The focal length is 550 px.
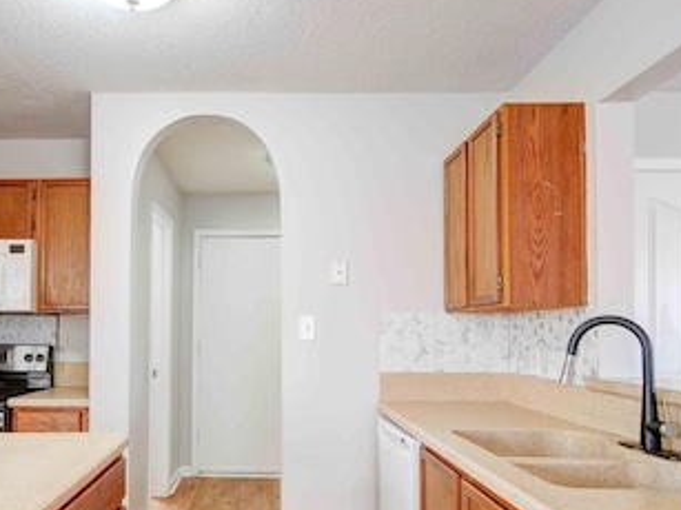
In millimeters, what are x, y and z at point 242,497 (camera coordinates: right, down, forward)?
(-714, 1750, 3713)

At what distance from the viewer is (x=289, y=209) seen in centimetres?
270

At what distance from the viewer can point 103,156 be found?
2586 mm

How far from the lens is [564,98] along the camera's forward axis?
94.5 inches

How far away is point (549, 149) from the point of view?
2.23 metres

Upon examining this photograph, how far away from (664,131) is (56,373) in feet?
11.4

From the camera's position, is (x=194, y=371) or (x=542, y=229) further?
(x=194, y=371)

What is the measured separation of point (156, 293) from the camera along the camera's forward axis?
3.66 m

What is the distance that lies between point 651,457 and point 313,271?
154 centimetres

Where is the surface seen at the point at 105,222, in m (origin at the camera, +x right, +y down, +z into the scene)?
(-1.15, -0.15, 2.54)

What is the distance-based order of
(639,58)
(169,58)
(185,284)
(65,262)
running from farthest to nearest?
(185,284), (65,262), (169,58), (639,58)

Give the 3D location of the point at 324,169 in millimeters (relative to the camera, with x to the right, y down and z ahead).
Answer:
(-108, -393, 2768)

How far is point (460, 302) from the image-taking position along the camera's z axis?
256 cm

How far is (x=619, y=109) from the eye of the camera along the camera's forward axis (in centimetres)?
221

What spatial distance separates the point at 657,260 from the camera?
2.92m

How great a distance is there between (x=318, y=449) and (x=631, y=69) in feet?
6.16

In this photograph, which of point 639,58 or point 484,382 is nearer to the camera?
point 639,58

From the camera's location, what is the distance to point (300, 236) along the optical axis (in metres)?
2.69

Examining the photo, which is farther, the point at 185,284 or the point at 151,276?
the point at 185,284

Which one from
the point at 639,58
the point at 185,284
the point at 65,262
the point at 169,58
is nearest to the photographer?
the point at 639,58

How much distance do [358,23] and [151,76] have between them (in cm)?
96

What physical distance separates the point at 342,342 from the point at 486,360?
692mm

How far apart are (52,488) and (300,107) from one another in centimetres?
216
